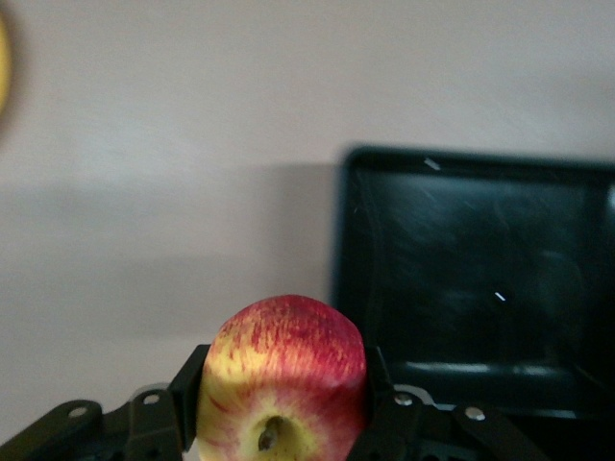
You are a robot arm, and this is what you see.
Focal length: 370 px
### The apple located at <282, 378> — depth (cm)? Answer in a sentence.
The camera sees the apple located at <282, 378> at a depth of 12.3 centimeters.

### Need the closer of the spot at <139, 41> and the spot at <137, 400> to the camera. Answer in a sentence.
Depth-wise, of the spot at <139, 41> and the spot at <137, 400>, the nearer is the spot at <137, 400>.

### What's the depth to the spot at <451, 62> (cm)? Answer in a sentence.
The distance between the camera and the spot at <451, 62> comes out to 29.3 centimeters.

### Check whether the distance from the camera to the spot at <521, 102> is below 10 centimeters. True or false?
False.

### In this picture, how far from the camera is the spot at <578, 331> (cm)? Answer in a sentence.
Along the camera's viewing axis, the spot at <578, 331> is 33.0 centimeters out.

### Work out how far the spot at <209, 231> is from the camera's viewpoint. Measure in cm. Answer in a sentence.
Measured from the camera, the spot at <209, 231> is 32.2 centimeters away.

